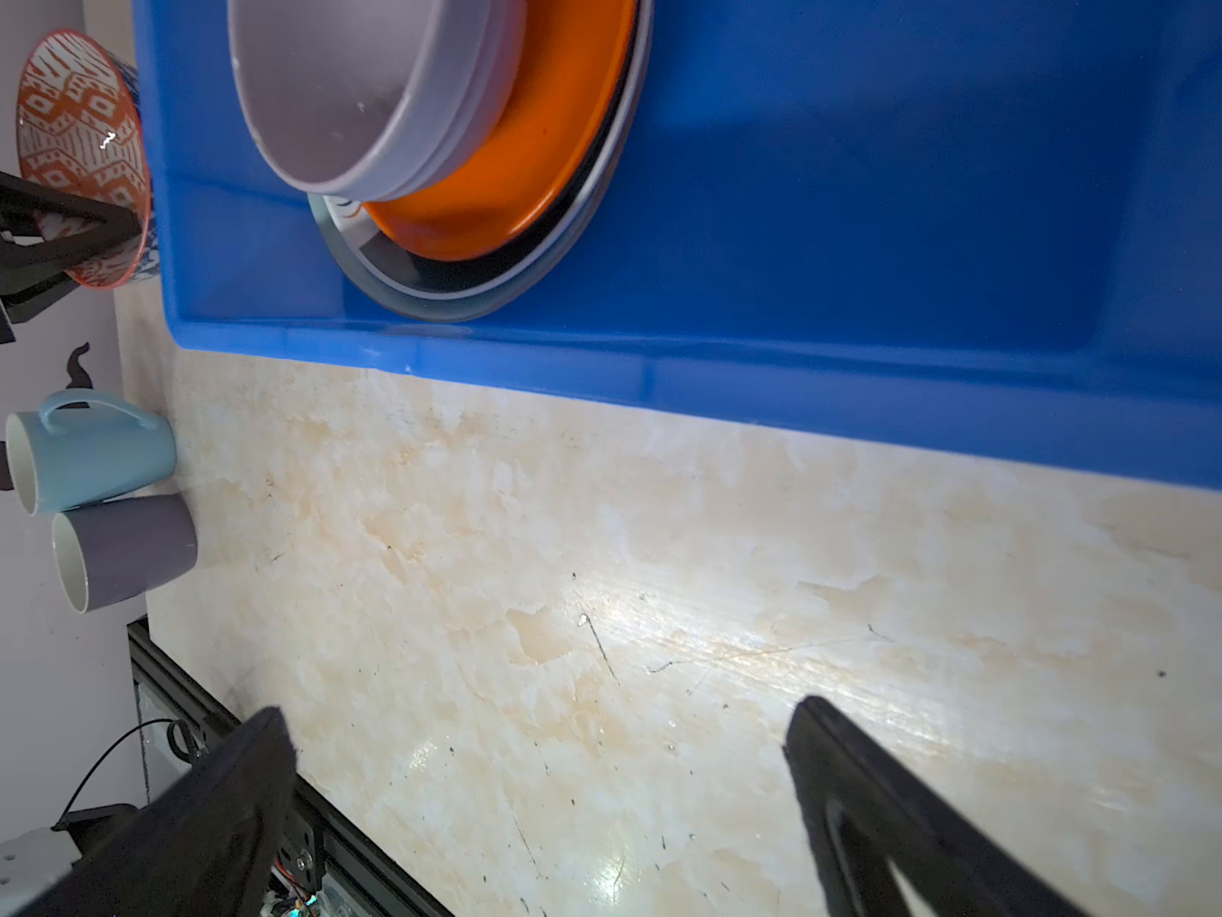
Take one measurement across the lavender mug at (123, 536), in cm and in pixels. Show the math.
Actual size ≈ 8.4 cm
Opposite edges: (113, 500), (139, 594)
Apparent size = √((139 - 113)² + (594 - 500)²) = 98 px
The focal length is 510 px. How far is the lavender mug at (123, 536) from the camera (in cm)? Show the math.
Distance from the camera = focal length · actual size / apparent size = 510 · 8.4 / 98 = 43.7 cm
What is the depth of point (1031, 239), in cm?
14.6
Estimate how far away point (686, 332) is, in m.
0.20
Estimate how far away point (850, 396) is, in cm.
9.7
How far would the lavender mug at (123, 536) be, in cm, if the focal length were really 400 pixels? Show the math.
Distance from the camera = focal length · actual size / apparent size = 400 · 8.4 / 98 = 34.3 cm
